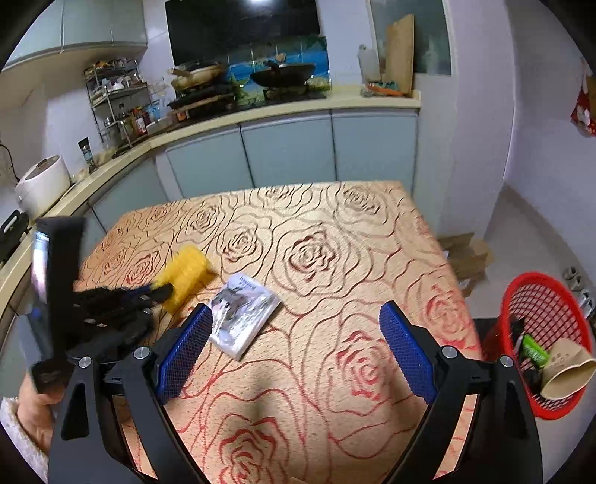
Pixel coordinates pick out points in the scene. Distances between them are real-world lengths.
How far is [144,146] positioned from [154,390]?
1.04m

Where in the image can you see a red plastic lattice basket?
[536,298]

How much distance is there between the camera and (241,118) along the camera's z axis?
2.565ft

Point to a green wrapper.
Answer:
(535, 348)

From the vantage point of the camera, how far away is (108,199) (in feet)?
1.92

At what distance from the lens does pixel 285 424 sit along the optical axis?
133 millimetres

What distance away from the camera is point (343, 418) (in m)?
0.13

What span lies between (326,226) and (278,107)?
68.5cm

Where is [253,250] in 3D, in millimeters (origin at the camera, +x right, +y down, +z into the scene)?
(-54, 7, 289)

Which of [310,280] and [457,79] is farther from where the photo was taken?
[457,79]

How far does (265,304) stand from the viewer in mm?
200

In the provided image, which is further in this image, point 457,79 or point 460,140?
point 460,140

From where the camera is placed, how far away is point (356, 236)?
0.28 m

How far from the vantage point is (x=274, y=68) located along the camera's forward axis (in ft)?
2.39

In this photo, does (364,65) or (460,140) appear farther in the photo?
(364,65)

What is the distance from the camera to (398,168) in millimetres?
916

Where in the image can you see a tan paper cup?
[566,372]

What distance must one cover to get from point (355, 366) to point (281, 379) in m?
0.06

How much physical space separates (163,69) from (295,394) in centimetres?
169.0

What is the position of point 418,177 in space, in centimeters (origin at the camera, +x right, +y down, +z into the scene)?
(55.5, -30.5, 90.7)
